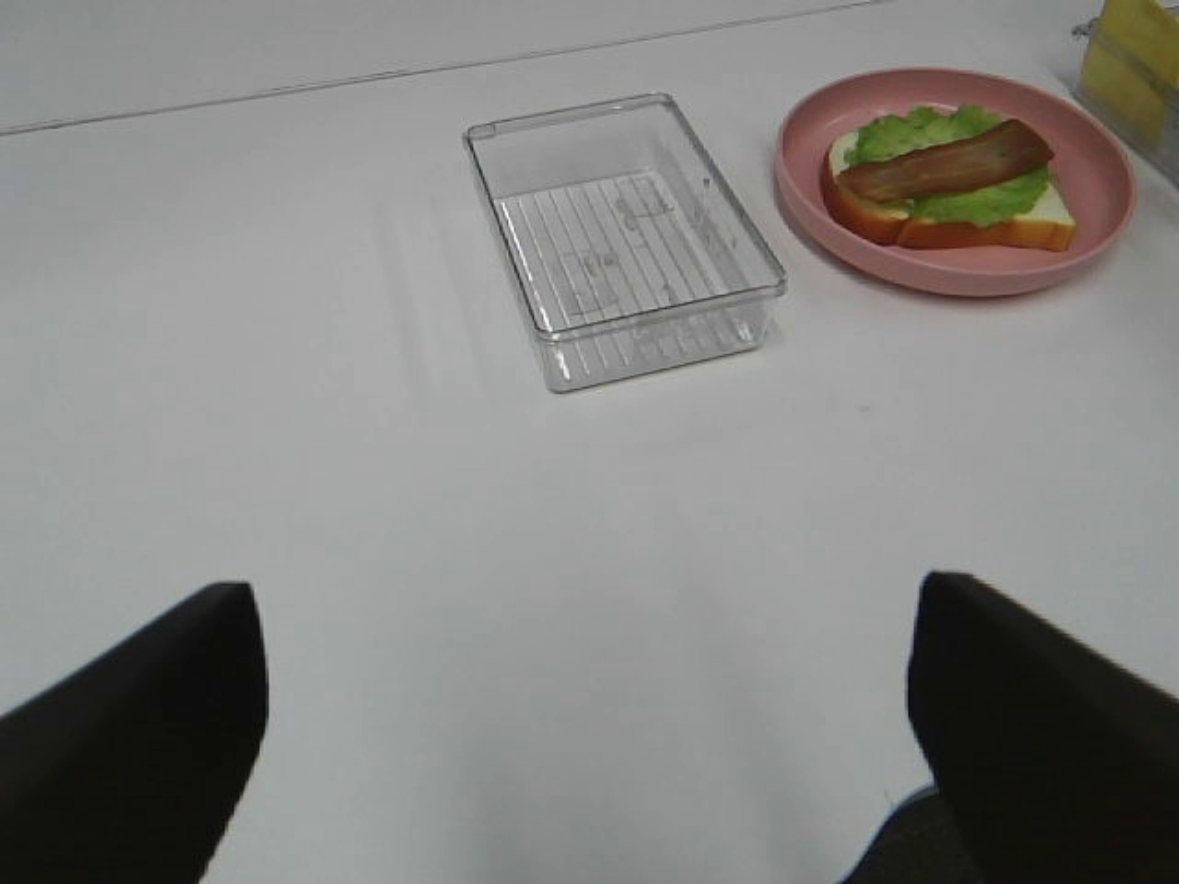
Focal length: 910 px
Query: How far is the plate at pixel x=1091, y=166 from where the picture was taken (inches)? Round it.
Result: 22
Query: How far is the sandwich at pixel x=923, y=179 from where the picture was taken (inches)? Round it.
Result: 21
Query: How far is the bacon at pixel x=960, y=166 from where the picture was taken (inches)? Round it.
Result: 21
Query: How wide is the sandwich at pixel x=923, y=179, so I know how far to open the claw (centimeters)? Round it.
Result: 13
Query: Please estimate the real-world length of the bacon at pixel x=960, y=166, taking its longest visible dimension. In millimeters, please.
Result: 118
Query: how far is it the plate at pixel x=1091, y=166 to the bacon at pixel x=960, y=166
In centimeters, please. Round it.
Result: 9
